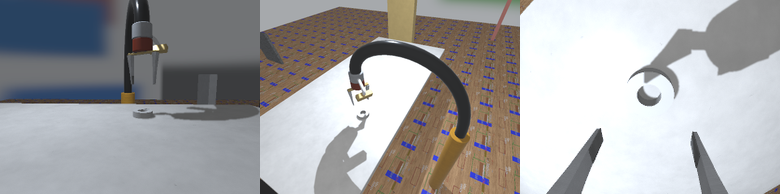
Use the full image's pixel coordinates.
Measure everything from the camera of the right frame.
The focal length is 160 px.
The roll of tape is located 9.2 centimeters from the end effector's fingertips.
